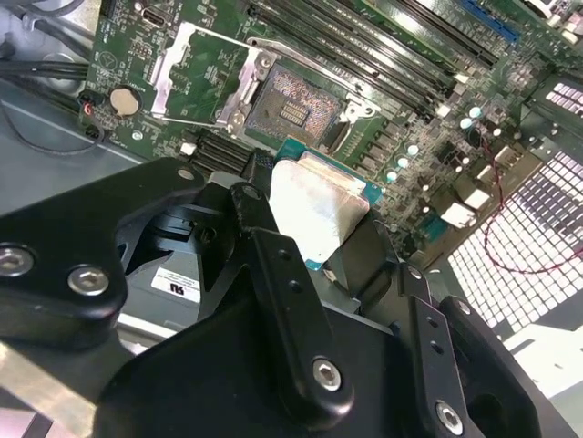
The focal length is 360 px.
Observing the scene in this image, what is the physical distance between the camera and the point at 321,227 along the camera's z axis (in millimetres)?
150

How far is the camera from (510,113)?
26.5 cm

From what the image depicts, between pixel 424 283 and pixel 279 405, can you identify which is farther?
pixel 424 283

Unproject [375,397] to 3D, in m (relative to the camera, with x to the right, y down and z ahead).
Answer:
(0.017, 0.036, 0.071)

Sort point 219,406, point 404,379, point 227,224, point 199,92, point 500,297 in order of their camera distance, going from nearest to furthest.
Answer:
point 219,406
point 404,379
point 227,224
point 500,297
point 199,92

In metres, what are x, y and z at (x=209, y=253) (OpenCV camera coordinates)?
(-0.024, 0.011, 0.108)

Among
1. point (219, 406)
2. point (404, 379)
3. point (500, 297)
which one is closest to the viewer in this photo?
point (219, 406)

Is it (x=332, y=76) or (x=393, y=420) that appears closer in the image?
(x=393, y=420)

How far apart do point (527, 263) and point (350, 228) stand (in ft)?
0.50

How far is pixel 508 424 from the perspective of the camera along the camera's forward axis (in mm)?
85

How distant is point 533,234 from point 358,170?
12.7 cm

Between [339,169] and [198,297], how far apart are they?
0.427 ft

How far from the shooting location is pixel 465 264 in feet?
0.91

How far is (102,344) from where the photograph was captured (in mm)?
61

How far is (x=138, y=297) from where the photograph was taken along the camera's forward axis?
19.9 cm

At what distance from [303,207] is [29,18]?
0.25 metres

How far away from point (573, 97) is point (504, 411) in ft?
0.74

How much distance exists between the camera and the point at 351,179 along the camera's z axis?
0.456 ft

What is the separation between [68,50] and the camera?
0.26 m

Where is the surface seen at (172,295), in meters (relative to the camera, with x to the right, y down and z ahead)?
(-0.069, 0.046, 0.212)

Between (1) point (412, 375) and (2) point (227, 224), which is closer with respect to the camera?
(1) point (412, 375)

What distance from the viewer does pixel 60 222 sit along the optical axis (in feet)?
0.22

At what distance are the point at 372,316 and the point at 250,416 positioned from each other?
6.5cm
